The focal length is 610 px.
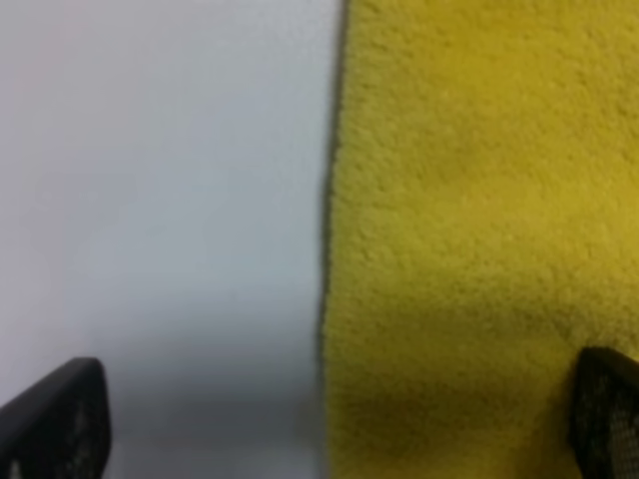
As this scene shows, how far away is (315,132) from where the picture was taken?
107mm

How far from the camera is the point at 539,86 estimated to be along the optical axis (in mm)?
103

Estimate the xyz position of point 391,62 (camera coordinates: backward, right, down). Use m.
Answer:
(-0.101, 0.012, -0.030)

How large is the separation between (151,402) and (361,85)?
73mm

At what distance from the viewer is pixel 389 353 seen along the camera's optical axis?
114mm

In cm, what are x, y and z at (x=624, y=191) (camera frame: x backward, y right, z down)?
(-10.8, 5.3, -0.9)

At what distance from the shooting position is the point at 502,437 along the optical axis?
119 mm

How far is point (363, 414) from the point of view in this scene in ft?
0.39

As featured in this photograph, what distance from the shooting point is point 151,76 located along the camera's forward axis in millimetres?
104

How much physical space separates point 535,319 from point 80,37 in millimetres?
94

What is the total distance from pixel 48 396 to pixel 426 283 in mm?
65

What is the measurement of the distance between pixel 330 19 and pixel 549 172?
0.150ft

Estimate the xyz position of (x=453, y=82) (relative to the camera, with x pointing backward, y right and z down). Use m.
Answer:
(-0.102, 0.022, -0.026)

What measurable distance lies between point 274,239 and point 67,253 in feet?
0.12

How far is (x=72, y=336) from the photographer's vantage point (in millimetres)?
116

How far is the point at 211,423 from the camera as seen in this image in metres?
0.12

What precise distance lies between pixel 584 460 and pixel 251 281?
0.07m

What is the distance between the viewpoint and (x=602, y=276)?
111 mm
